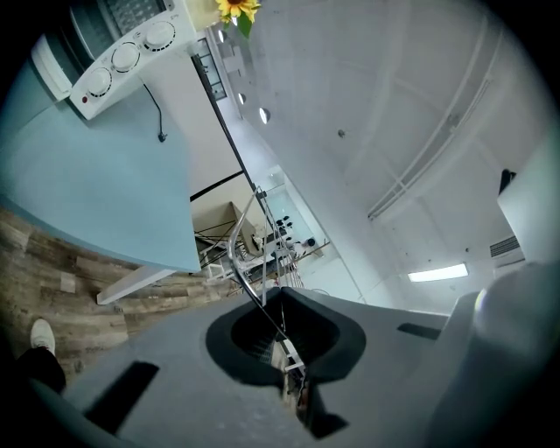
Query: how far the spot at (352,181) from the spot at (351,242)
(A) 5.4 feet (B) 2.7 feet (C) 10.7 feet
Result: (A)
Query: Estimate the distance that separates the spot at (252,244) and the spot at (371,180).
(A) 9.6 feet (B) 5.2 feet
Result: (A)
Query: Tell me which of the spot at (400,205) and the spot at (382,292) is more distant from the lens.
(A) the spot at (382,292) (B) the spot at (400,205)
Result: (A)
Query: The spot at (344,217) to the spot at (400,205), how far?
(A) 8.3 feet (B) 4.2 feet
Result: (B)
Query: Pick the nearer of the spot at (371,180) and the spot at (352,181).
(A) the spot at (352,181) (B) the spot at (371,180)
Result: (B)
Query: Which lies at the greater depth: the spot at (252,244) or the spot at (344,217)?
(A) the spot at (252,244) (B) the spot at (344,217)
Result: (B)
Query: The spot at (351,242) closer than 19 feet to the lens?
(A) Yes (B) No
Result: (A)
